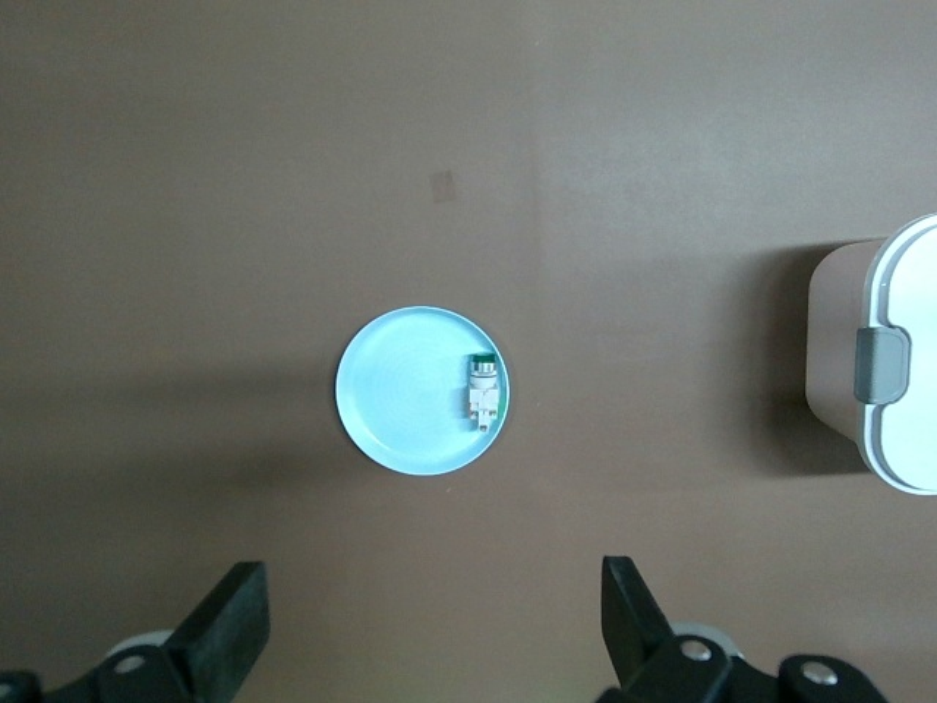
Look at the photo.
In the real world, how wide is the light blue plate? Reply in plain English.
Answer: Side to side, the width of the light blue plate is about 186mm.
How far into the scene is the light blue plate, counting from the camera? Reply in plain English.
Answer: From the viewpoint of this photo, the light blue plate is 618mm away.
